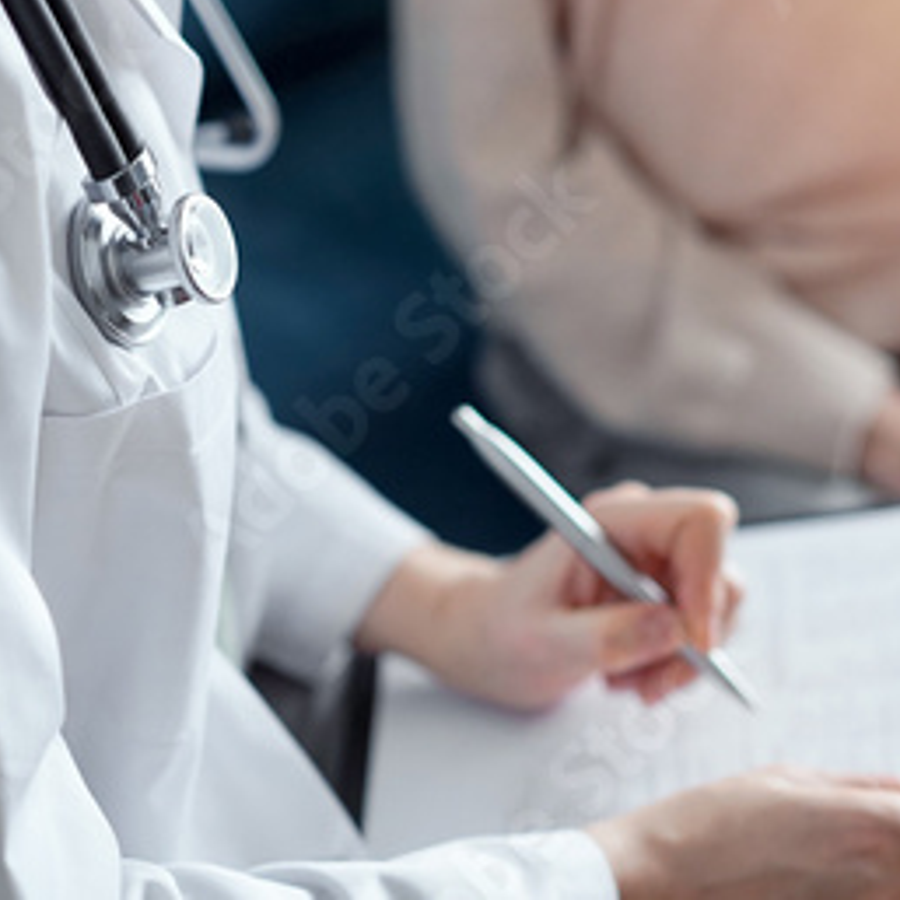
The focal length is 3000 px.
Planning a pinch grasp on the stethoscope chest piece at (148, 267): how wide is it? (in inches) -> 1.7 inches.
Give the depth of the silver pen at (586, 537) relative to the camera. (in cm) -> 100.1 centimetres.
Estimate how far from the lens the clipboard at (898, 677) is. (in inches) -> 39.6 inches.
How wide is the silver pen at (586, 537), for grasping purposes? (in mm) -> 11 millimetres.
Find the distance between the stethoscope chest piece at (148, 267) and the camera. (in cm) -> 80.1 centimetres.
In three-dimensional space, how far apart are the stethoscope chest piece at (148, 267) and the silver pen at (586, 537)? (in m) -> 0.251 metres.
